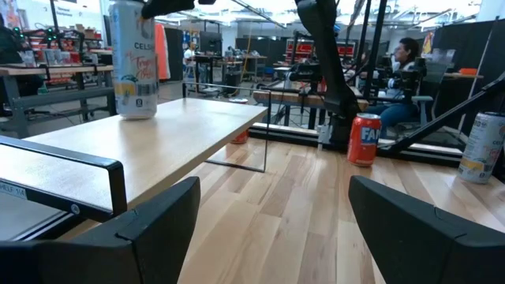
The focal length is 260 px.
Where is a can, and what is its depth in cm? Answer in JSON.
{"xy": [135, 61], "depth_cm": 33.3}
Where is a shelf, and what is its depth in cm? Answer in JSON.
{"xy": [158, 142], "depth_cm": 29.8}
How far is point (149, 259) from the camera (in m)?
0.065
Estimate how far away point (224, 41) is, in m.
4.244
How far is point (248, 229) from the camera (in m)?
0.387
